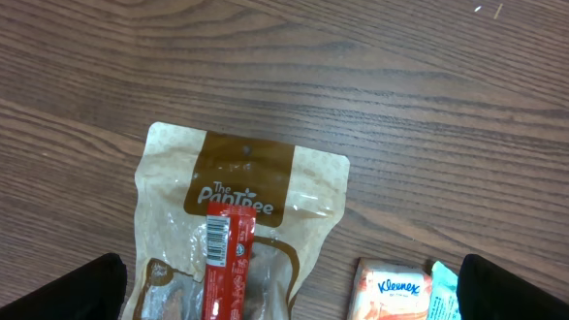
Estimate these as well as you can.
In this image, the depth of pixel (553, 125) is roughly twenty-five centimetres.
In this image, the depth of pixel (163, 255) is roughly twenty-three centimetres.
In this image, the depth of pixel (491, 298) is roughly eight centimetres.
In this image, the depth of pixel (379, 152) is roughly twenty-five centimetres.
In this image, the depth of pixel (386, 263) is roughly twenty-four centimetres.
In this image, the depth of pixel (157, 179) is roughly twenty-three centimetres.
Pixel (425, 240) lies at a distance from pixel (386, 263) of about four centimetres.
